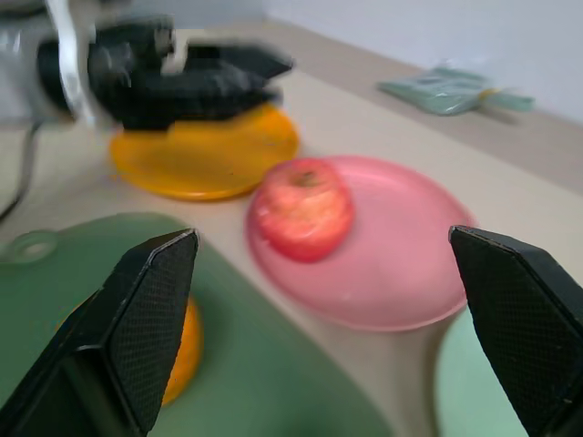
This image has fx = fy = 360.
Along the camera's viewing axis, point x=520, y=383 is 2.8 inches out.
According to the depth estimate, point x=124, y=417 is 2.4 inches from the camera.
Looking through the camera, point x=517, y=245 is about 3.1 inches away.
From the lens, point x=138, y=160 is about 14.9 inches away.
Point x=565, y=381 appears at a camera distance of 2.4 inches.
